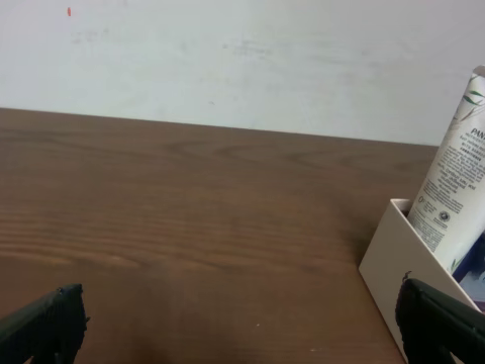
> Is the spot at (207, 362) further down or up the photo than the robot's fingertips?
down
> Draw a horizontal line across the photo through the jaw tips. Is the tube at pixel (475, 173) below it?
no
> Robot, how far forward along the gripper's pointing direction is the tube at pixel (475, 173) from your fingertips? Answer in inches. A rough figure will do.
5 in
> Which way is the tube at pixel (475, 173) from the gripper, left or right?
right
